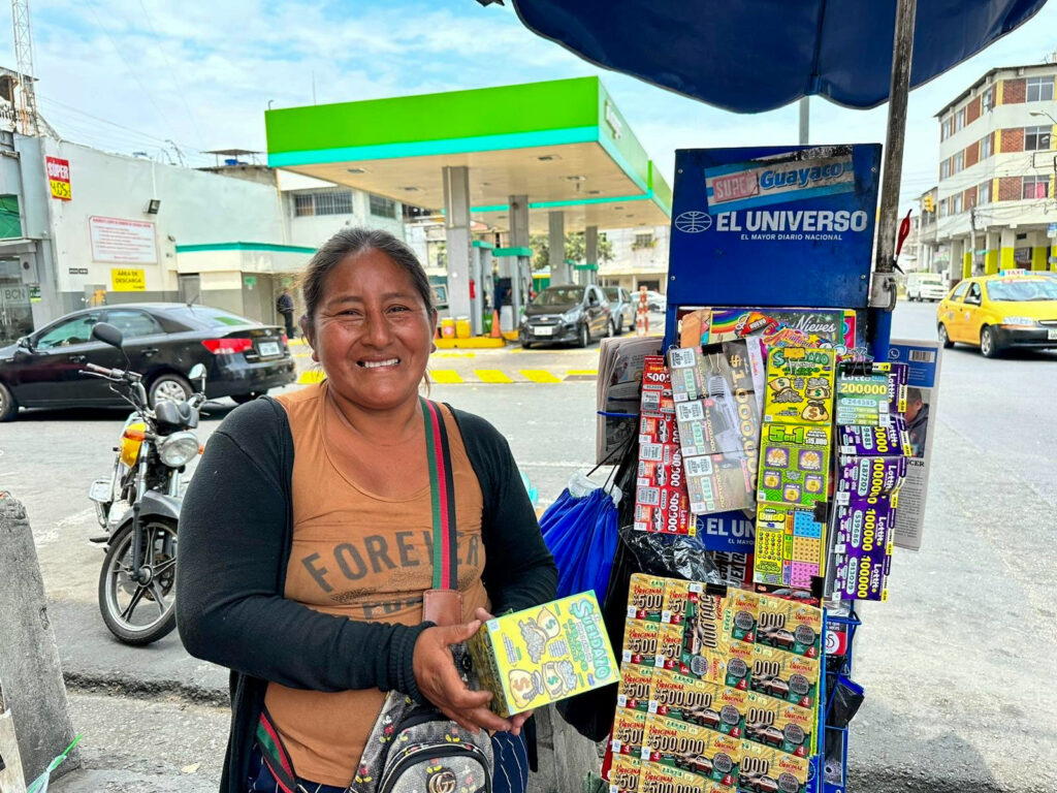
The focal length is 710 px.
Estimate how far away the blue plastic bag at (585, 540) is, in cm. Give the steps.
Edge pixels: (583, 475), (562, 598)
Actual size ≈ 37.2 cm
Size in pixels = √((583 - 562)² + (598 - 475)²) = 125 px
Depth = focal length × actual size / size in pixels = 710 × 37.2 / 125 = 211.3 cm
